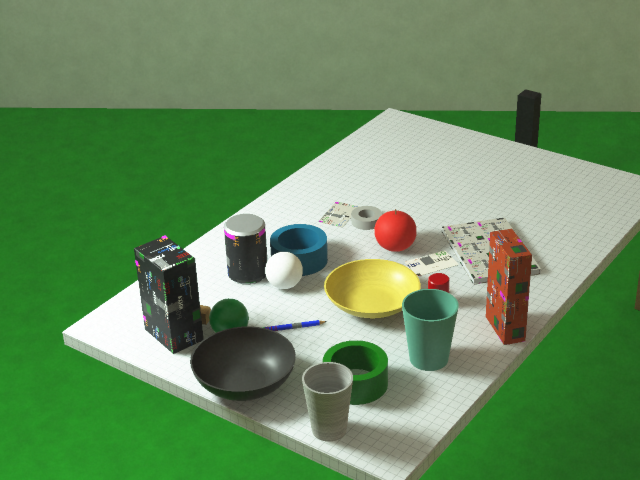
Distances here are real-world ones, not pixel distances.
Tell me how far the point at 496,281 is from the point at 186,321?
0.52 m

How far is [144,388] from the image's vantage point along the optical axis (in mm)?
3343

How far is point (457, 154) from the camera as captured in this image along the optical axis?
2.50 m

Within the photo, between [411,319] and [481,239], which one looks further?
[481,239]

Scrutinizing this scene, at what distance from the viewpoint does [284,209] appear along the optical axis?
2328 mm

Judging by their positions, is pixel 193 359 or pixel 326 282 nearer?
pixel 193 359

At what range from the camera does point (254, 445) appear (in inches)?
122.98

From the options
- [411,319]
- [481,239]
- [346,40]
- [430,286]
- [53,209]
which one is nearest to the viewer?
[411,319]

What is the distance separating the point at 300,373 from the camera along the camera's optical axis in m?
1.88

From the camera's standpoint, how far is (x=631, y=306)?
3612 mm

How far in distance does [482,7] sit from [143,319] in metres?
2.96

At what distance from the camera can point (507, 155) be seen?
8.179 feet

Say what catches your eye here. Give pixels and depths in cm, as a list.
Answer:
- cup [328,399]: 168.6 cm
- box [169,294]: 187.4 cm

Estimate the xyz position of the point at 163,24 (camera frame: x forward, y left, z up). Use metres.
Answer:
(4.725, 0.635, 0.874)

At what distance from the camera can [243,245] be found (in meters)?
2.06

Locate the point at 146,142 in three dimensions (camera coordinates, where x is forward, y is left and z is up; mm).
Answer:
(4663, 695, 390)

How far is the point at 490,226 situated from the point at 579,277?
0.705ft

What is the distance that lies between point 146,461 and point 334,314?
125.7cm
